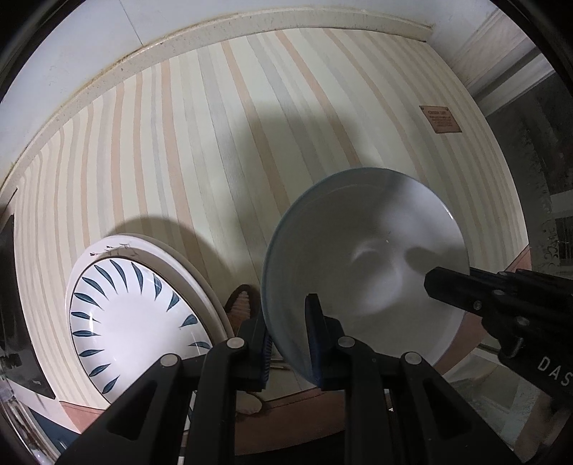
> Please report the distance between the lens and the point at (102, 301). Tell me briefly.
0.163 m from the camera.
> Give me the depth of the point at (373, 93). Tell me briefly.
I'd say 0.224 m.
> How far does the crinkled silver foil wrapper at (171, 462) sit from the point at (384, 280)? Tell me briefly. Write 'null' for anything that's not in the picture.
null
